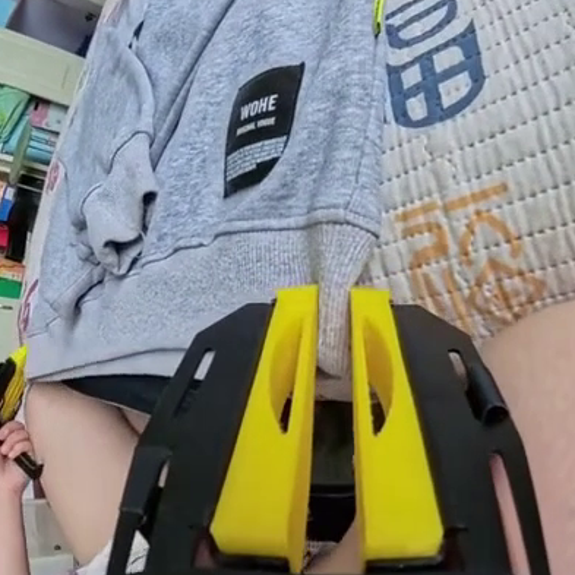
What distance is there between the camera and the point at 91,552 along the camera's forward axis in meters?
0.442

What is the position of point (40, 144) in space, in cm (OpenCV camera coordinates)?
(-163.4, -93.3, 239.2)

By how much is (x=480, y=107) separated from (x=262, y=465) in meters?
0.161

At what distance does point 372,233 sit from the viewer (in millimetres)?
174

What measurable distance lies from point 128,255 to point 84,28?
3398 mm

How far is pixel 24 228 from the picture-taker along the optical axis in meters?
2.591

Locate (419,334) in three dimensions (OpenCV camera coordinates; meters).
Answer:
(0.032, 0.011, 0.098)

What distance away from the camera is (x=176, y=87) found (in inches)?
13.23

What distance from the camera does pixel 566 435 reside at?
0.280 ft

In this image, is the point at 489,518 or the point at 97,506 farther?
the point at 97,506

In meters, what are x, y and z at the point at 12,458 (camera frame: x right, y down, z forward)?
(-0.381, 0.225, 0.472)

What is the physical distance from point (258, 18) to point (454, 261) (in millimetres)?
216

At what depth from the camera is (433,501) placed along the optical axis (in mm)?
61

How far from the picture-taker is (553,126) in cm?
13.1

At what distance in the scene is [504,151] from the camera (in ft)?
0.481

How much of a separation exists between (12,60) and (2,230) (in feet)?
3.639

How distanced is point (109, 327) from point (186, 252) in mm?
141

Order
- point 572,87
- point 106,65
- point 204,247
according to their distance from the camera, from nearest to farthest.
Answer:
point 572,87, point 204,247, point 106,65

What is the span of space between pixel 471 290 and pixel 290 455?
0.127 metres

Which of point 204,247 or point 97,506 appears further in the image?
point 97,506

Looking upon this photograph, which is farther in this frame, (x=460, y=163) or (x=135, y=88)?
(x=135, y=88)

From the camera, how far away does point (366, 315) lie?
0.109m

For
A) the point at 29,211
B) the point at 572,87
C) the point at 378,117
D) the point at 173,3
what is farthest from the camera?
the point at 29,211
